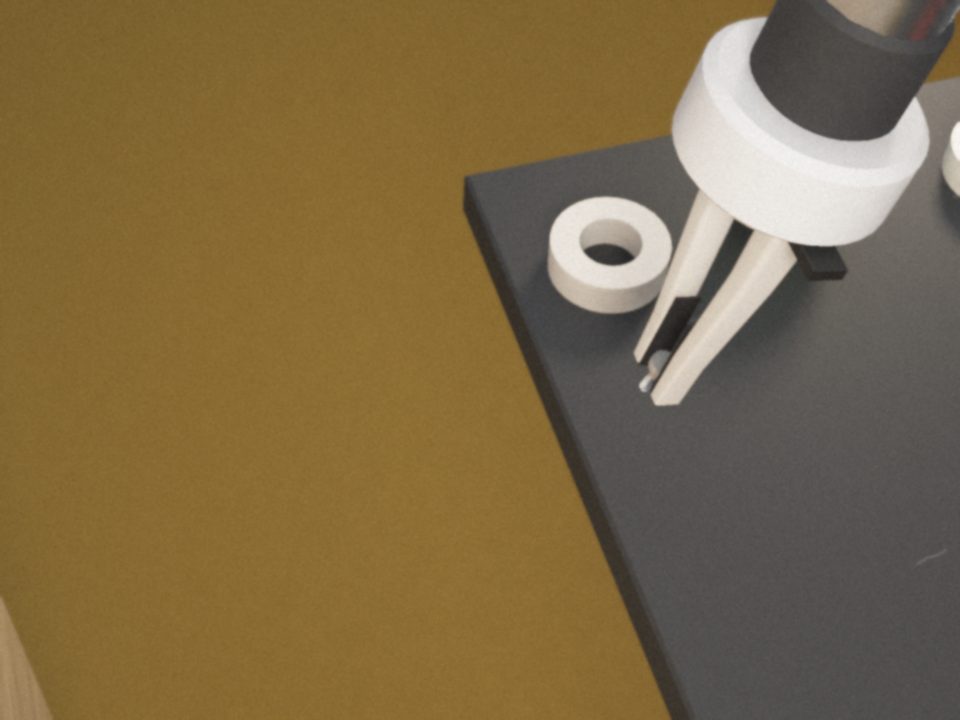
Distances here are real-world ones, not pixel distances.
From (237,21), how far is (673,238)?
4.739 ft

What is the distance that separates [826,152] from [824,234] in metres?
0.031

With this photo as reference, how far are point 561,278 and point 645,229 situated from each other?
1.99 inches

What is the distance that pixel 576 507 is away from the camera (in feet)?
5.546

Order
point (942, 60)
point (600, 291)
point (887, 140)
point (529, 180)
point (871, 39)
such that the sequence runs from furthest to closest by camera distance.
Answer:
point (942, 60), point (529, 180), point (600, 291), point (887, 140), point (871, 39)

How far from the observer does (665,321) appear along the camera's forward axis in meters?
0.638

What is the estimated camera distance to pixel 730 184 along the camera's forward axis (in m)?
0.531

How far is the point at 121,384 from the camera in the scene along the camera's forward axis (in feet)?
5.796

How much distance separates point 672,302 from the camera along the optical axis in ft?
2.071

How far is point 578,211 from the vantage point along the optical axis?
0.799 m

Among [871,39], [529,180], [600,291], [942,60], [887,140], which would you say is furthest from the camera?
[942,60]

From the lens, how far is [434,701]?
1.549m

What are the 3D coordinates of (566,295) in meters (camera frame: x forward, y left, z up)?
(0.788, -0.043, 0.032)

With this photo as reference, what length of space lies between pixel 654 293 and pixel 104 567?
3.259 ft

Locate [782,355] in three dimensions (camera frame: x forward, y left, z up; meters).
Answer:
(0.772, -0.148, 0.002)

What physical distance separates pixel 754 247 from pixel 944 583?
0.218 meters

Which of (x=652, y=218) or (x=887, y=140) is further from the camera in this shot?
(x=652, y=218)

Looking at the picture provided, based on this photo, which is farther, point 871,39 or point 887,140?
point 887,140

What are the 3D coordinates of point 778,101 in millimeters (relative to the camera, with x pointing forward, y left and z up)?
(520, -98, 85)

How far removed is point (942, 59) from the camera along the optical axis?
2143 mm

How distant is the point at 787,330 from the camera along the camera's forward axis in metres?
0.782

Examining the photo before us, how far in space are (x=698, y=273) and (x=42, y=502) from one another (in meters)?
1.194
